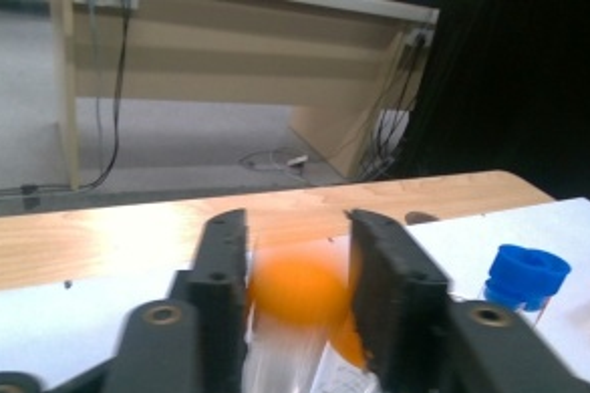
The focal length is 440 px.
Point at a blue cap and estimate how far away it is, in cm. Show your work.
Position in the image: (528, 271)
Opposite edges: (492, 267), (559, 290)
Size in pixels = √((559 - 492)² + (290 - 267)²) = 71 px
True size ≈ 2.5 cm
Distance from the camera = focal length · true size / size in pixels = 440 · 2.5 / 71 = 15.5 cm
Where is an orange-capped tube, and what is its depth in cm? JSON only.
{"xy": [284, 357], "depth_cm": 10.0}
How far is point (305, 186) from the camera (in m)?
1.84
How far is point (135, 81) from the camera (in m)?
1.37
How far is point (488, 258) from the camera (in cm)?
38.4
